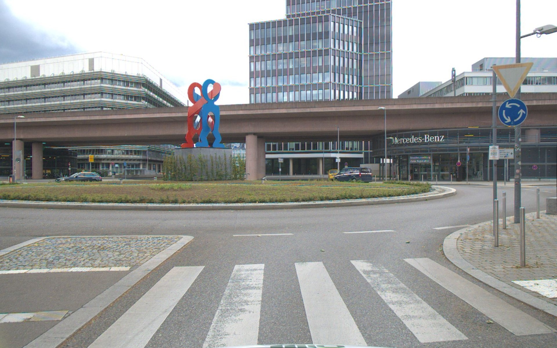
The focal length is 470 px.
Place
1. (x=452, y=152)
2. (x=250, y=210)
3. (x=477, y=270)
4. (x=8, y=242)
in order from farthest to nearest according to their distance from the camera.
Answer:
(x=452, y=152) > (x=250, y=210) > (x=8, y=242) > (x=477, y=270)

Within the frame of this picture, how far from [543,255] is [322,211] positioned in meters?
10.1

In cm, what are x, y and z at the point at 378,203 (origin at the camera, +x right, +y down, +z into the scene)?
(432, 139, 2119)

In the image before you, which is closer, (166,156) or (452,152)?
(166,156)

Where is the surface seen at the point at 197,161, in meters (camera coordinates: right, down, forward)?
(-6.08, -0.63, 33.30)

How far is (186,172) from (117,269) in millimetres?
27855

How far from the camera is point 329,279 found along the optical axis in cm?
666

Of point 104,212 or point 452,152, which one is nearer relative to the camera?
point 104,212

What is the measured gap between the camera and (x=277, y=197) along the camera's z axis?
67.8 feet

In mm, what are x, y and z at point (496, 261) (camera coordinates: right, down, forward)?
(3586, 1440, 7874)

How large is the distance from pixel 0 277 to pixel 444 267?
6614mm

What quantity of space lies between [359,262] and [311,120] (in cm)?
6993

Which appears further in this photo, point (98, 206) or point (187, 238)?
point (98, 206)

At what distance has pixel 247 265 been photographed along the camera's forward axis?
7.65m

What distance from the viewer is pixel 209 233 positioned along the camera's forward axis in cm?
1203

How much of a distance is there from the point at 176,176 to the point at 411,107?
146 feet

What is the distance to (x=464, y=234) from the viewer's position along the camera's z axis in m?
10.8

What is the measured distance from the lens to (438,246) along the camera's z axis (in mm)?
9841

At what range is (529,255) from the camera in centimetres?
755

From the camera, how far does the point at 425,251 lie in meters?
9.20

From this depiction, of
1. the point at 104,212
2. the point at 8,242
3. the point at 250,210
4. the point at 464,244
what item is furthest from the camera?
the point at 250,210

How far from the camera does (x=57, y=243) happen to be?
10.1 meters

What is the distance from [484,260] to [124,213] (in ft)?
41.9
